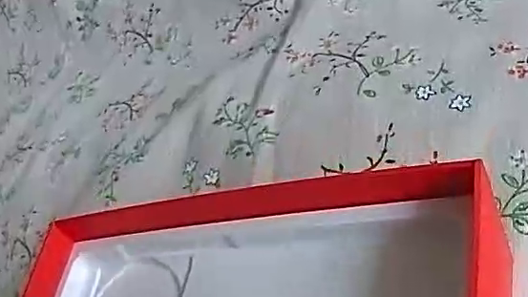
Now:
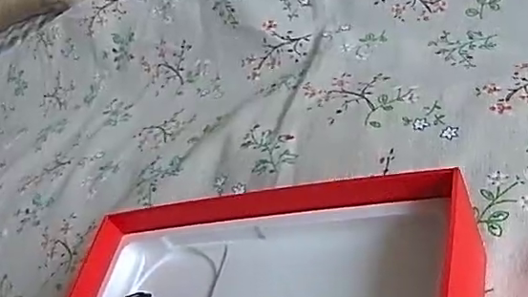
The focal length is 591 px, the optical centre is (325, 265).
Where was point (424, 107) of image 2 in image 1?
[427, 71]
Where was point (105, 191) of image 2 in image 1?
[67, 179]
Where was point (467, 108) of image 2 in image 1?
[480, 71]
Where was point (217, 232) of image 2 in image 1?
[181, 239]
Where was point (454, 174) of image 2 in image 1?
[475, 166]
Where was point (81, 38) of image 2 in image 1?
[43, 7]
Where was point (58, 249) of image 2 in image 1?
[18, 250]
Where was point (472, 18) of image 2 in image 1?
out of view
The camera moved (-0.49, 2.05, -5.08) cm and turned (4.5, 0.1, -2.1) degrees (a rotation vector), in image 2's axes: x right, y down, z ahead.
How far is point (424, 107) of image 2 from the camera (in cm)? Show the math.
Match in image 1: (427, 71)
Lens distortion: too large to triangulate
Estimated depth ≈ 31.3 cm
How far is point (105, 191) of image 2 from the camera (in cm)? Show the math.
Match in image 1: (67, 179)
Lens distortion: too large to triangulate
Estimated depth ≈ 39.5 cm
